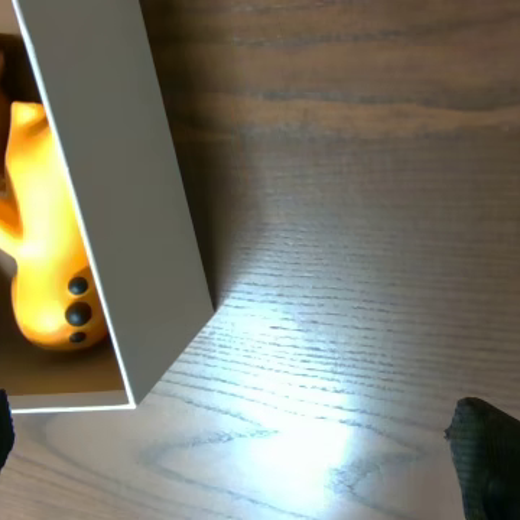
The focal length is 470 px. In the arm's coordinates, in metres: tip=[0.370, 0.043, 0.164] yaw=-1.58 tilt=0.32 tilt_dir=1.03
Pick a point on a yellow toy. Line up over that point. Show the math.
Yellow toy: at (26, 223)
Spot straight below the gripper: (317, 241)
Gap right in the picture ≈ -0.138 m
Gap up in the picture ≈ 0.014 m
Picture right, in the arm's axes = (cos(yaw), sin(yaw)) = (cos(-1.58), sin(-1.58)) = (-0.009, -1.000)
Picture up, in the arm's axes = (-sin(yaw), cos(yaw)) = (1.000, -0.009)
Move = gap right × picture right + gap up × picture up = -0.138 × (-0.009, -1.000) + 0.014 × (1.000, -0.009) = (0.015, 0.138) m
Target = tip + move = (0.370, 0.043) + (0.015, 0.138) = (0.385, 0.181) m
Distance to move = √(0.015² + 0.138²) = 0.139 m
Lined up already (within 0.02 m)? 0.139 ≥ 0.02, so no
